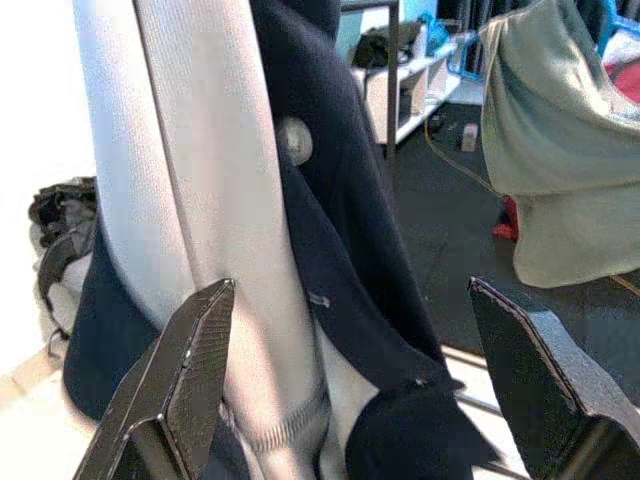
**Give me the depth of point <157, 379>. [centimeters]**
Roughly 7.3 centimeters.

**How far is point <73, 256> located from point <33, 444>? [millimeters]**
Roughly 424 millimeters.

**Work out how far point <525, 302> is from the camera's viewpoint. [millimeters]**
Roughly 91 millimeters.

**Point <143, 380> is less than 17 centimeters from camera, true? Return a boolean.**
True

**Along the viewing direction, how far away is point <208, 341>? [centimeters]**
Roughly 8.7 centimeters.

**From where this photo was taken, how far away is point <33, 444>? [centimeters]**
Roughly 89.4 centimeters.

